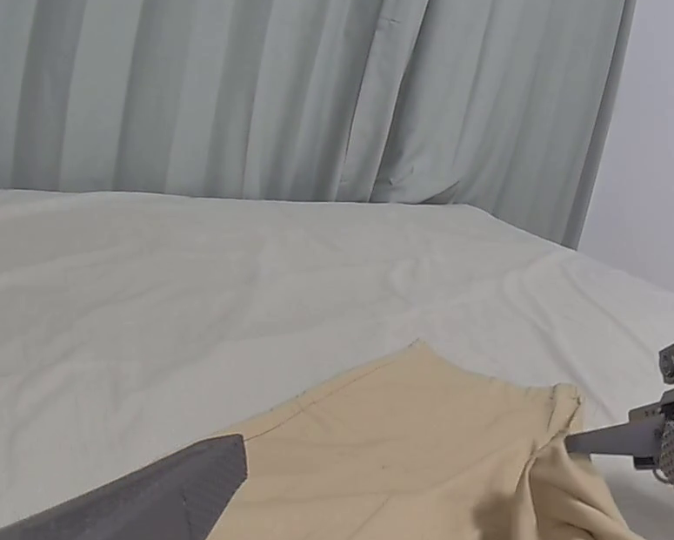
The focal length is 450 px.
Between the point at (75, 155) and the point at (426, 23), the one that comes first in depth is the point at (75, 155).
Looking through the camera, the point at (342, 293) is about 0.733 metres away.
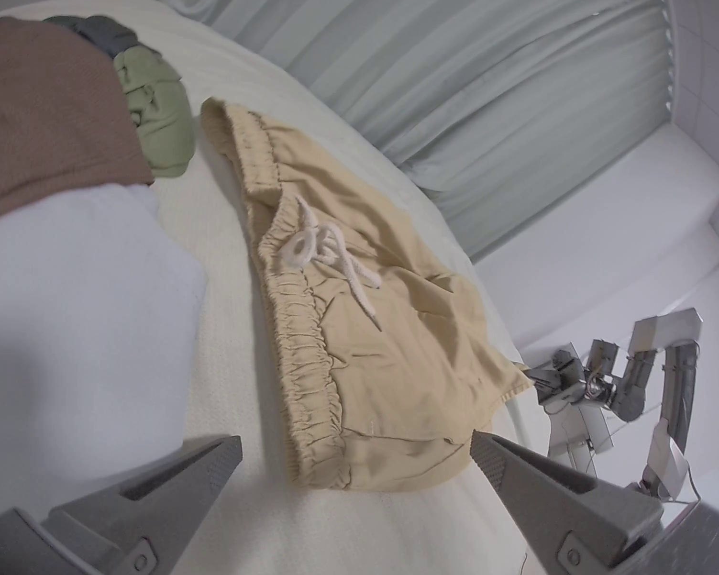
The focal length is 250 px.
Between the point at (186, 255) and the point at (397, 131), the one that comes first in depth is the point at (186, 255).
Looking through the camera, the point at (301, 411) is about 0.102 metres away.
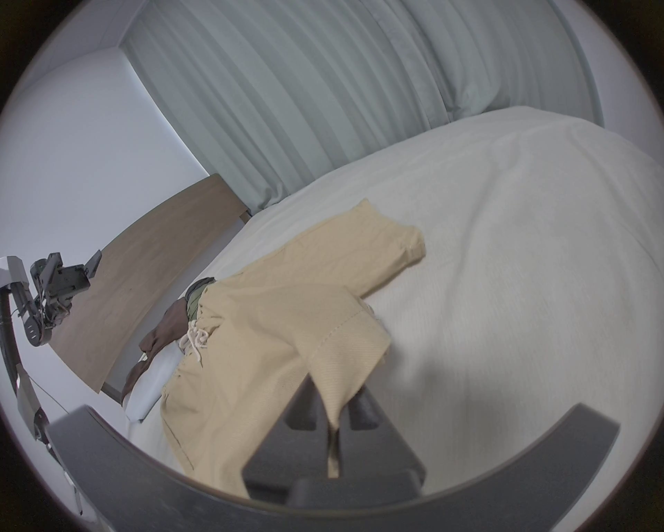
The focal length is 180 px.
Between the point at (417, 323) and the point at (259, 237), the one that comes first in depth is the point at (417, 323).
Looking through the camera, the point at (230, 169) is about 1.097 metres away.
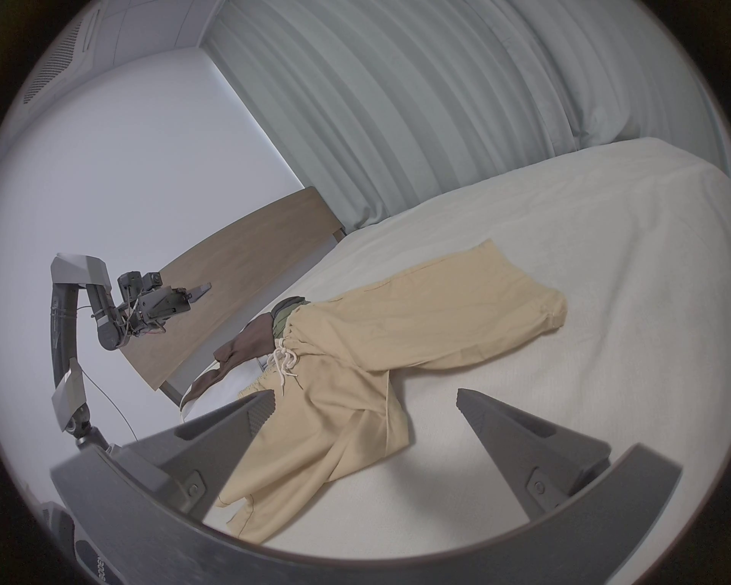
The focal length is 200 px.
Between the point at (379, 322) and the point at (226, 159), the one that comes first in depth is the point at (379, 322).
Looking through the camera, the point at (531, 336) is about 0.136 metres away.
